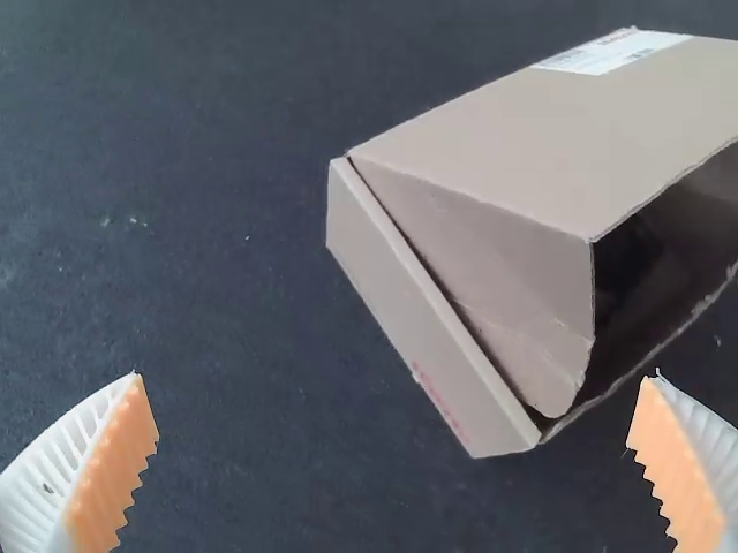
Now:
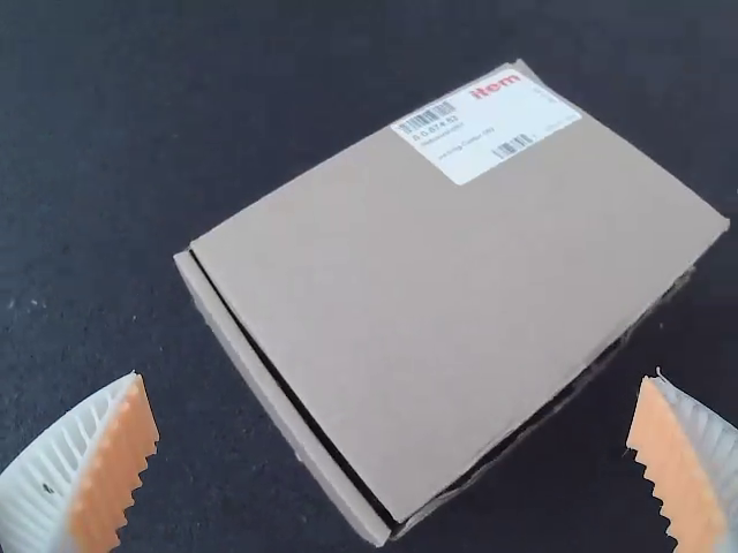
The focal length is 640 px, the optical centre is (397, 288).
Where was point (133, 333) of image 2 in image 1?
[246, 254]
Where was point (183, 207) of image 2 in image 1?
[300, 135]
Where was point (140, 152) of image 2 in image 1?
[252, 80]
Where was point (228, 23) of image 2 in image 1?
out of view
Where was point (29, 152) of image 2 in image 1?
[128, 74]
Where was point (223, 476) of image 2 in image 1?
[336, 400]
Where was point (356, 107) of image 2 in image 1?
[467, 56]
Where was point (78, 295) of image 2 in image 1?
[186, 215]
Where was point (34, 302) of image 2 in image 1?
[133, 221]
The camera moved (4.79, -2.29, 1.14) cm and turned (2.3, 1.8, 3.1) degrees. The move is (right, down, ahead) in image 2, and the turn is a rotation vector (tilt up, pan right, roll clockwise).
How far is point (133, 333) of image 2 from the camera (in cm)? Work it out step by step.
Match in image 1: (246, 254)
Lens distortion: too large to triangulate
Estimated depth ≈ 29.8 cm
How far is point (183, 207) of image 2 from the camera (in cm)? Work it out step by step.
Match in image 1: (300, 135)
Lens distortion: too large to triangulate
Estimated depth ≈ 32.6 cm
